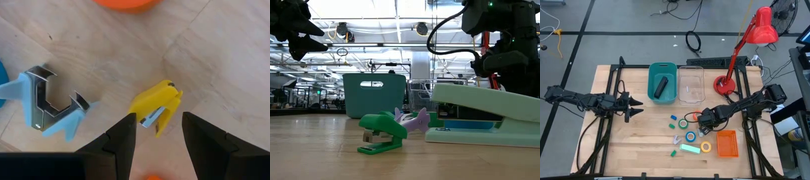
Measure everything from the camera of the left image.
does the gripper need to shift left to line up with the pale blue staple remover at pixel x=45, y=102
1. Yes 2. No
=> 1
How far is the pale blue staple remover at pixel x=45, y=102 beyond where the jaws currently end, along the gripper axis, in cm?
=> 0.8 centimeters
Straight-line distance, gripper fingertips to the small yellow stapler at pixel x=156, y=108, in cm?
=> 0.7 centimeters
